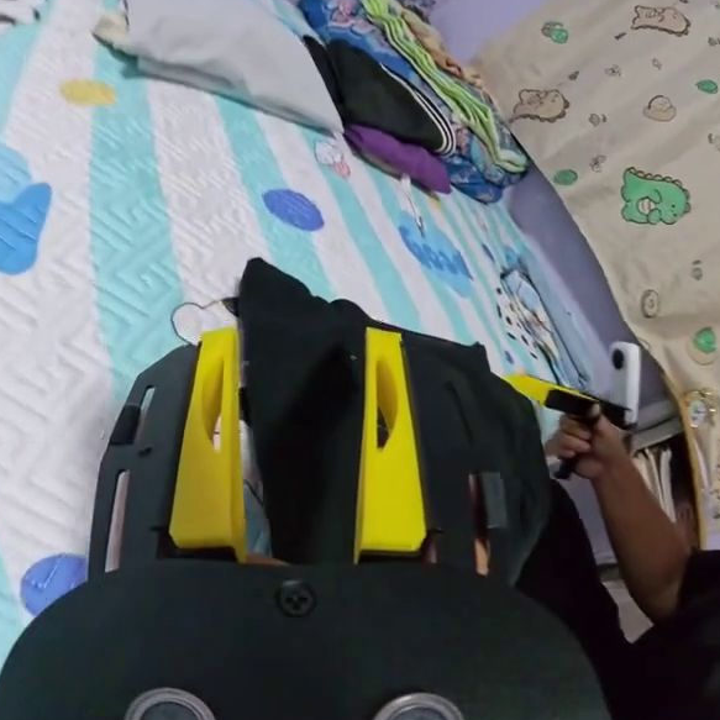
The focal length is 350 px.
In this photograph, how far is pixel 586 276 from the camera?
1168 millimetres

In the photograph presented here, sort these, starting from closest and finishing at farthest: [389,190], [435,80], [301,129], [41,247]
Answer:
[41,247], [301,129], [389,190], [435,80]

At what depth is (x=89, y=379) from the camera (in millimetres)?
166

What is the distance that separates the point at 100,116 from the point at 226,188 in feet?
0.51

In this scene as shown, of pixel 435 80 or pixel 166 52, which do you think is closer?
pixel 166 52

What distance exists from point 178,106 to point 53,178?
0.20 meters

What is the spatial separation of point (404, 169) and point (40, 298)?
0.68 m

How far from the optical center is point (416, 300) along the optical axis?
48.5 centimetres

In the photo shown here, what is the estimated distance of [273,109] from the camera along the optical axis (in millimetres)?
419

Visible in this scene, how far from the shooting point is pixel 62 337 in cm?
16.0

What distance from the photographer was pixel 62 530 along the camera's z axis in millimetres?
124

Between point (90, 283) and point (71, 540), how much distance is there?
6.39 inches

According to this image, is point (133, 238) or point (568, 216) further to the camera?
point (568, 216)

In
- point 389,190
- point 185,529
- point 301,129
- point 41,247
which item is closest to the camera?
point 185,529

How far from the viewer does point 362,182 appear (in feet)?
1.79

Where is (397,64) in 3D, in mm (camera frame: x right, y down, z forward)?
(149, -885, 825)

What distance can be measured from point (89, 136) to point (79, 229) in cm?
11.5

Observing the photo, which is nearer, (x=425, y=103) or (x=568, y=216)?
(x=425, y=103)

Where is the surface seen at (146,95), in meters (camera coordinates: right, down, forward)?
(-0.231, -0.298, 0.269)

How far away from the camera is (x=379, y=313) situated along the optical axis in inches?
16.07

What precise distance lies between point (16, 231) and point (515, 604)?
302 millimetres

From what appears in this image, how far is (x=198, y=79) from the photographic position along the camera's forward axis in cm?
31.7

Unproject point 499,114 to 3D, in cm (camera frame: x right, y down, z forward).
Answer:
(57.8, -92.1, 109.2)
